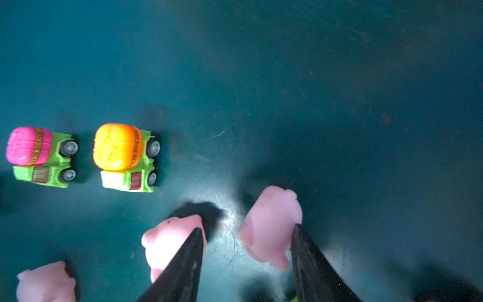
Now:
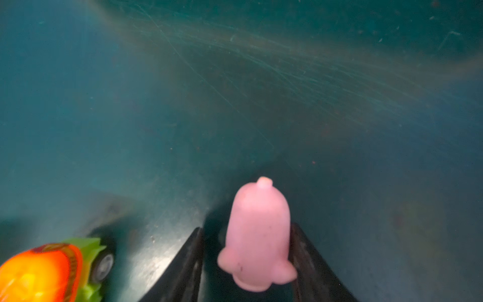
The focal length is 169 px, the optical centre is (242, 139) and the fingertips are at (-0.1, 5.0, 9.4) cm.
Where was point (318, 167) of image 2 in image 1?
[314, 76]
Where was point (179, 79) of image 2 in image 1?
[199, 9]
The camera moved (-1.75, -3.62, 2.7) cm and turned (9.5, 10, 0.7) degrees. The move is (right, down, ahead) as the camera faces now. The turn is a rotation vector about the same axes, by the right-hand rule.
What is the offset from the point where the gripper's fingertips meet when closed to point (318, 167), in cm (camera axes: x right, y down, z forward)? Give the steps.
In image 1: (314, 76)
Lens distortion: small, but non-square pixels can throw off triangulation
Estimated depth ≈ 10.1 cm
Right of the camera = (x − centre x) × depth ÷ focal length = (318 − 242) × 10.1 ÷ 169 = 4.5 cm
Down from the camera = (y − centre y) × depth ÷ focal length = (167 − 139) × 10.1 ÷ 169 = 1.7 cm
Offset = (right, down, depth) − fingertips = (4.5, 1.7, 10.1) − (-0.1, 5.0, 9.4) = (4.6, -3.3, 0.7) cm
Is that point where the fingertips would close? no
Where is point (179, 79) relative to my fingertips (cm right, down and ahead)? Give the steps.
In image 1: (199, 9)
Lens distortion: small, but non-square pixels can throw off triangulation
Estimated depth ≈ 11.6 cm
Right of the camera ≈ -4.3 cm
Down from the camera ≈ -3.8 cm
Offset = (right, down, depth) − fingertips = (-4.3, -3.8, 11.6) − (-0.1, 5.0, 9.4) = (-4.2, -8.8, 2.2) cm
Is that point where the fingertips would close? no
